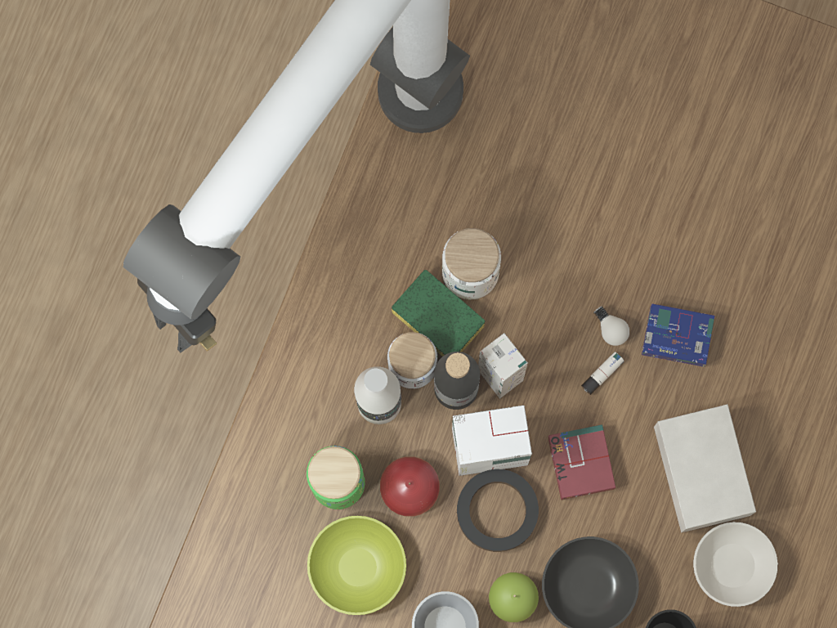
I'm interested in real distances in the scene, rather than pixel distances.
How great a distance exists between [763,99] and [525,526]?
0.678 m

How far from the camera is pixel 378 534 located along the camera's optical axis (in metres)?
3.542

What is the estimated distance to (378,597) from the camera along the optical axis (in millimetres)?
3530

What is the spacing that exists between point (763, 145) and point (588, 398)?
1.400 ft

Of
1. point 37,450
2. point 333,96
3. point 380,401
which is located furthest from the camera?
point 37,450

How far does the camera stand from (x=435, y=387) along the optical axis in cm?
351.1

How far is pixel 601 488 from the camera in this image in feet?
11.619

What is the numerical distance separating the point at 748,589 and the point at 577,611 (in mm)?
230

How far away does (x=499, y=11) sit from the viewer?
12.055 feet

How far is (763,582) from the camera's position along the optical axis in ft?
11.588

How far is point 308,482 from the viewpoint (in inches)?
135.57

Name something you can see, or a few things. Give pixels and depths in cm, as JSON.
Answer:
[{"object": "jar", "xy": [471, 263], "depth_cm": 347.9}, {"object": "box", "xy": [491, 440], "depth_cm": 342.6}]

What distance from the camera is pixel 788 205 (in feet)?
11.908

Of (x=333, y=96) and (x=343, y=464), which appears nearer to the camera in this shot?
(x=333, y=96)

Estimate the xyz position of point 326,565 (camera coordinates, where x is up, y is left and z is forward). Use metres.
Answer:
(-0.336, 0.123, 3.546)

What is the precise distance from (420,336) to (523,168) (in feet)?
0.990

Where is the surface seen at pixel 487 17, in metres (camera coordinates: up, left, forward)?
(0.411, -0.096, 3.673)
